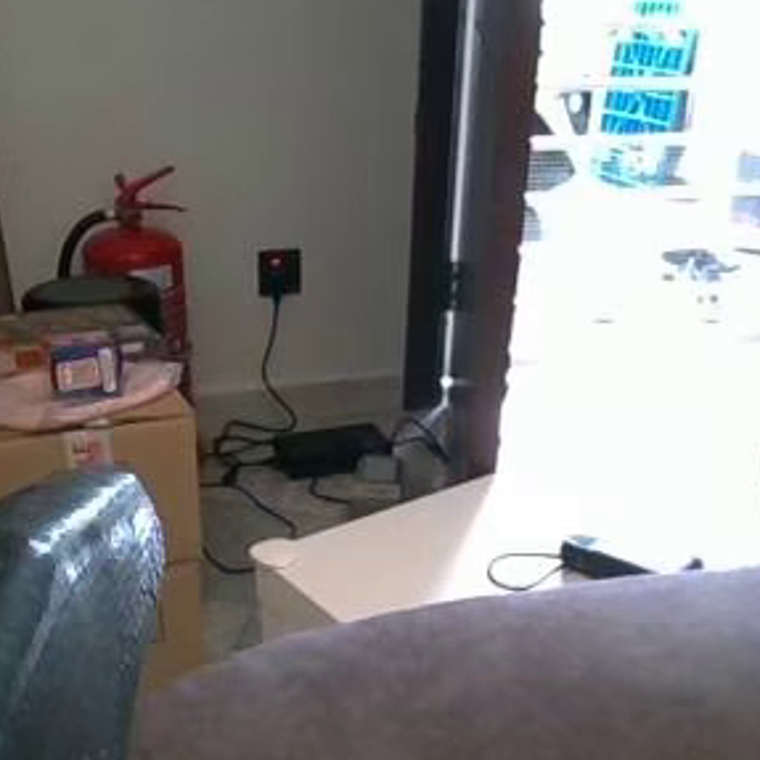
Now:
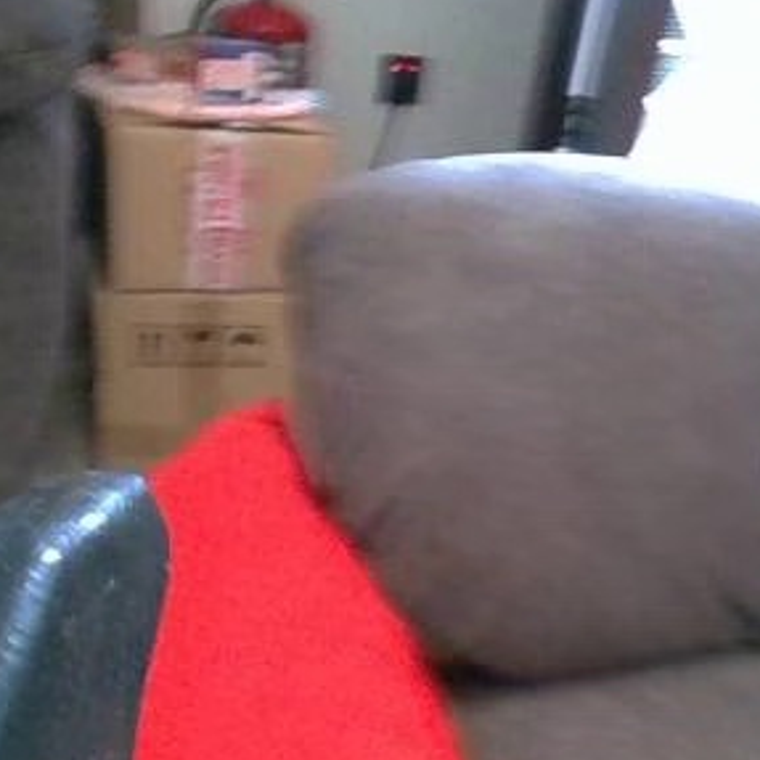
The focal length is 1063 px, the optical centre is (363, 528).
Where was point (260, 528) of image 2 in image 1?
out of view
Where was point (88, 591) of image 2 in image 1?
on the gripper
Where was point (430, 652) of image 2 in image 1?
out of view
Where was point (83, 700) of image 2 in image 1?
on the gripper
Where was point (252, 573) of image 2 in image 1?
out of view
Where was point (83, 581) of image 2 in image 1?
on the gripper
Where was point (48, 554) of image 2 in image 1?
on the gripper
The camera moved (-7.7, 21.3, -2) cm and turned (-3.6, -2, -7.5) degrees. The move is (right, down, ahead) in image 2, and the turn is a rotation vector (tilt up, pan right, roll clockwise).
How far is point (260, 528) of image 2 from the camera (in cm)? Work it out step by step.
In image 1: out of view, so can't triangulate
Estimated depth ≈ 41.9 cm
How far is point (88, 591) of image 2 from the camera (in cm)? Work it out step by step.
In image 1: it moves with the camera, so can't triangulate
Estimated depth ≈ 7.5 cm
